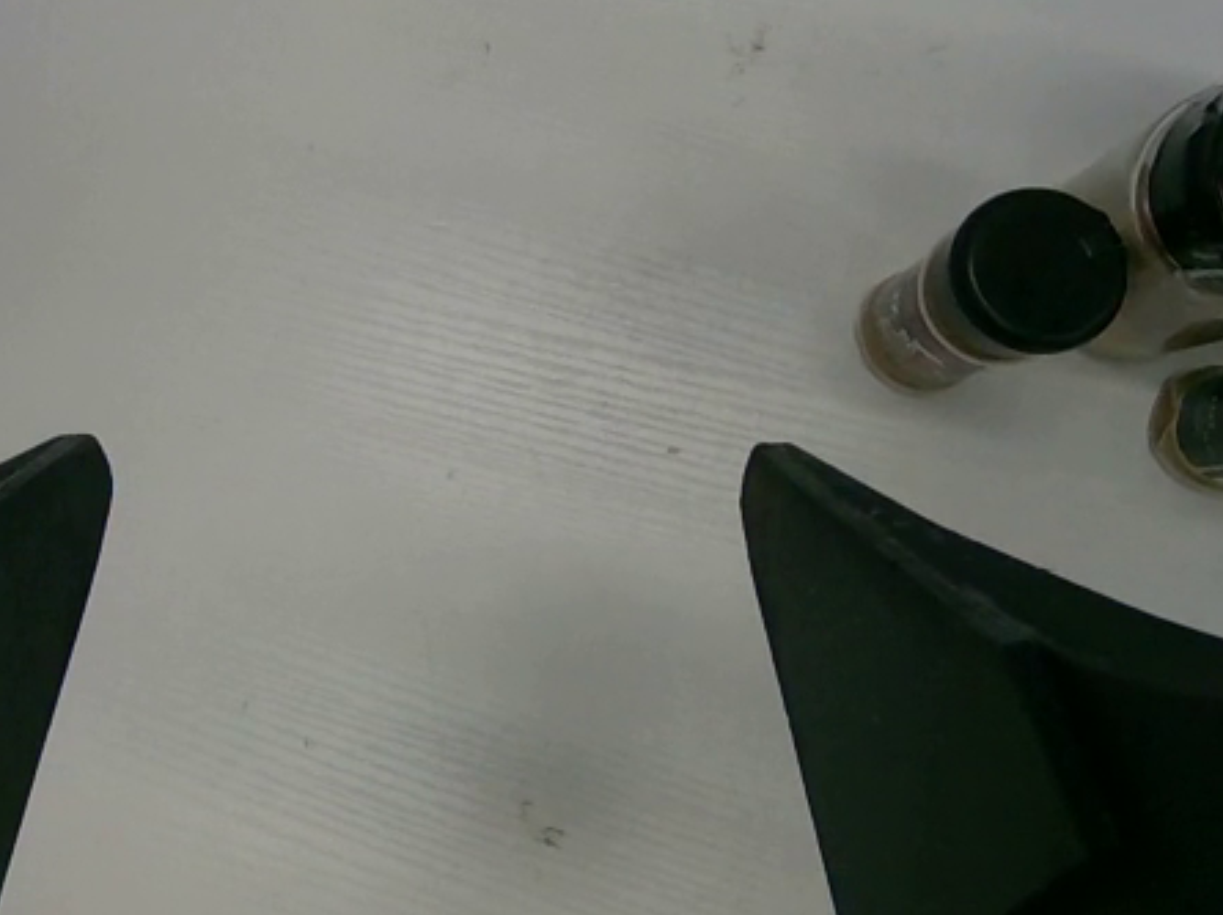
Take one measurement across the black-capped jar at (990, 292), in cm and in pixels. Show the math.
Physical size ≈ 3.6 cm
Endpoints: (968, 218), (1010, 360)
Size in the image = √((1010 − 968)² + (360 − 218)²) = 148 px
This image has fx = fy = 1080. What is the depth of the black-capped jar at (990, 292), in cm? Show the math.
Depth = focal length × physical size ÷ size in the image = 1080 × 3.6 ÷ 148 = 26.3 cm
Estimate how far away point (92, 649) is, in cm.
37.0
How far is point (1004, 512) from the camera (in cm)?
34.2
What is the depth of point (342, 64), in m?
0.39
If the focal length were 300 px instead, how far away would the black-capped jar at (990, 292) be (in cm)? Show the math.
Depth = focal length × physical size ÷ size in the image = 300 × 3.6 ÷ 148 = 7.3 cm
